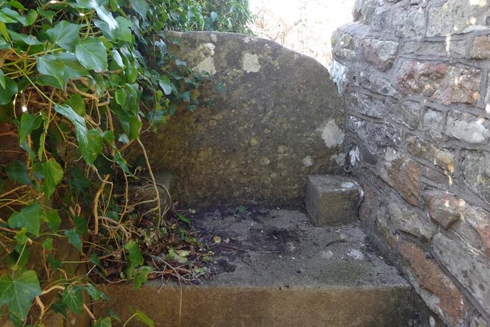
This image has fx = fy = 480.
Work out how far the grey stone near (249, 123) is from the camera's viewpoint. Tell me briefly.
1.97 meters from the camera.
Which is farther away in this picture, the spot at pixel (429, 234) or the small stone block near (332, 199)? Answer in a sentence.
The small stone block near (332, 199) is farther.
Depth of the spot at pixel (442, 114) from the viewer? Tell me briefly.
Roughly 1.41 meters.
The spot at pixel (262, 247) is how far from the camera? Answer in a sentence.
It's 1.73 meters away.
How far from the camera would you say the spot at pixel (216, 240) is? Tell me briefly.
About 1.76 meters from the camera.
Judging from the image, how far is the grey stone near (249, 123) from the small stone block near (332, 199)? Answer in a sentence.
That's roughly 0.45 meters.
